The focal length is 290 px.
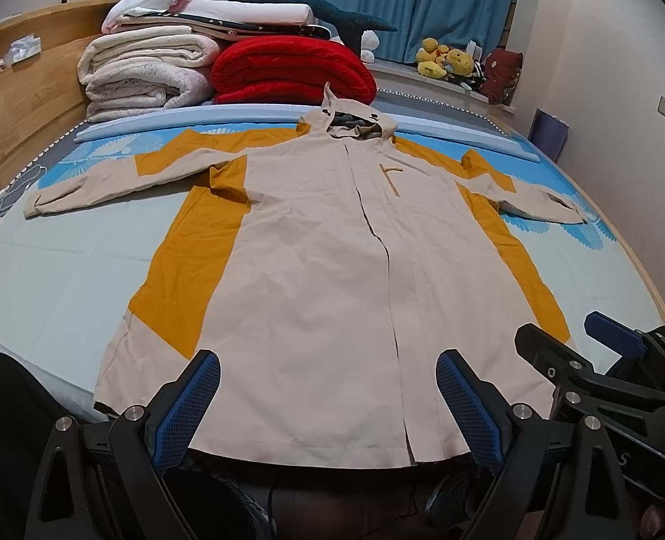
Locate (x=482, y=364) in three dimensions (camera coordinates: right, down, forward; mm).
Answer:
(171, 107, 280)

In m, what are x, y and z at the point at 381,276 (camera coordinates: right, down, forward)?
(0.058, 0.008, 0.339)

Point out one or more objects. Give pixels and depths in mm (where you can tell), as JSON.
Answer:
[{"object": "wooden headboard", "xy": [14, 111]}, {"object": "red quilt", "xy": [293, 68], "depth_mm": 750}, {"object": "bed", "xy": [52, 282]}]

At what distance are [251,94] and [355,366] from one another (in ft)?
2.965

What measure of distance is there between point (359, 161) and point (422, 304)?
1.241 ft

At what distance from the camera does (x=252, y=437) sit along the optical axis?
0.205 m

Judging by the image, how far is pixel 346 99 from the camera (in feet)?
2.619

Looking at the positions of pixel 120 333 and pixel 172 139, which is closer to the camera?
pixel 120 333

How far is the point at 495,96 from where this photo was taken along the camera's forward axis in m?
1.190

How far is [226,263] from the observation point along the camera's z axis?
339mm

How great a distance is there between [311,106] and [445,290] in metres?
0.762

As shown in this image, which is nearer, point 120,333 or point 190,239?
point 120,333

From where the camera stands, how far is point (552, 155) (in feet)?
3.633

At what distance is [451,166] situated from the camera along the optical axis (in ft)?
2.193

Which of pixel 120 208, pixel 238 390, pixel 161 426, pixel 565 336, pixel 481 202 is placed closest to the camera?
pixel 161 426

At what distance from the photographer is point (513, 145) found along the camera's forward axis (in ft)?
3.163

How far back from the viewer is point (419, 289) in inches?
13.47

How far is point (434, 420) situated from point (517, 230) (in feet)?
1.544
